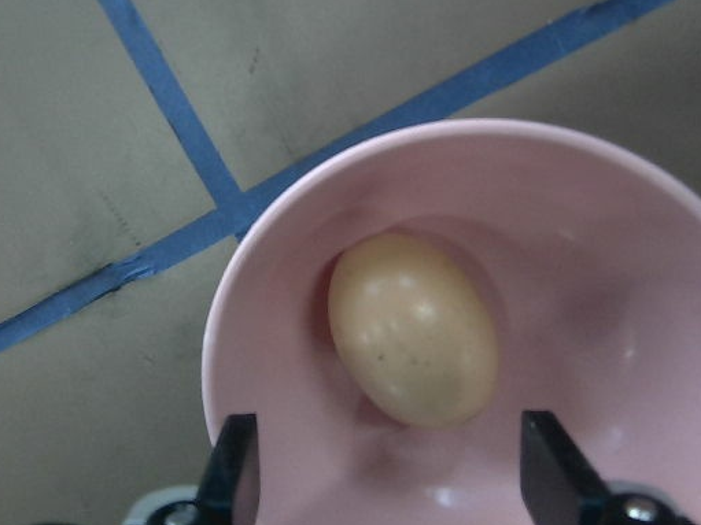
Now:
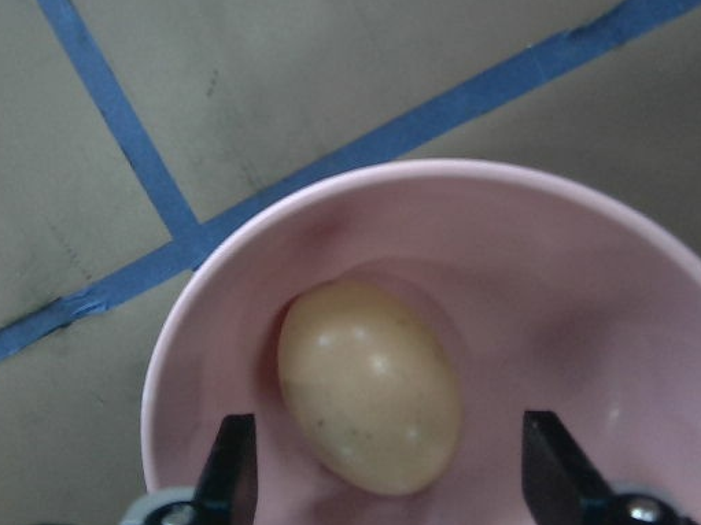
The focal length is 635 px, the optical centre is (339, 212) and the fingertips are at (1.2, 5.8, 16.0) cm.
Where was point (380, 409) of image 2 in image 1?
[424, 350]
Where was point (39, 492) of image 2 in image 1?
[90, 447]
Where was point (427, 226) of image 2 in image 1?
[459, 186]
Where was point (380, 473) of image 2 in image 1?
[424, 409]
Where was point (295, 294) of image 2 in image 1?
[340, 250]
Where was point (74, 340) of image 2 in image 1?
[124, 303]
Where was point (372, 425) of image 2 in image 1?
[416, 364]
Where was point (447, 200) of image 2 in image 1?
[478, 160]
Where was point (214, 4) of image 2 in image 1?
out of view
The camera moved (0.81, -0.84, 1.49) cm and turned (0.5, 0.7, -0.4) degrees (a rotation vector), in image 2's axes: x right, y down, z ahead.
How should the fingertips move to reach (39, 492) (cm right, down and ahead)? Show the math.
Match in image 1: (90, 447)
Lens distortion: small
With the camera's turn undone = (90, 447) rotated by (-0.5, -0.7, 0.4) degrees = (79, 453)
Parallax in x = 79 - 39 = 40 px
Pixels from centre = 79 - 339 = -260 px
Depth = (focal length * move right - pixels from centre * move ahead) / parallax = (635 * 0.81 - (-260) * 1.49) / 40 = (514.35 - (-387.4)) / 40 = 901.75 / 40 = 22.5 cm
Right of the camera = (x - centre x) * depth / focal length = (39 - 339) * 22.5 / 635 = -10.6 cm
Down from the camera = (y - centre y) * depth / focal length = (492 - 212) * 22.5 / 635 = 9.9 cm
Offset = (right, down, depth) - fingertips = (-10.6, 9.9, 22.5) - (1.2, 5.8, 16.0) = (-11.8, 4.1, 6.5) cm
Between the fingers? no
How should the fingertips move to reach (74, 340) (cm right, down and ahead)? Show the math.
Match in image 1: (124, 303)
Lens distortion: small
With the camera's turn undone = (124, 303) rotated by (-0.5, -0.7, 0.4) degrees = (114, 308)
Parallax in x = 114 - 74 = 40 px
Pixels from centre = 114 - 339 = -225 px
Depth = (focal length * move right - pixels from centre * move ahead) / parallax = (635 * 0.81 - (-225) * 1.49) / 40 = (514.35 - (-335.25)) / 40 = 849.6 / 40 = 21.2 cm
Right of the camera = (x - centre x) * depth / focal length = (74 - 339) * 21.2 / 635 = -8.8 cm
Down from the camera = (y - centre y) * depth / focal length = (340 - 212) * 21.2 / 635 = 4.3 cm
Offset = (right, down, depth) - fingertips = (-8.8, 4.3, 21.2) - (1.2, 5.8, 16.0) = (-10.0, -1.5, 5.2) cm
Between the fingers? no
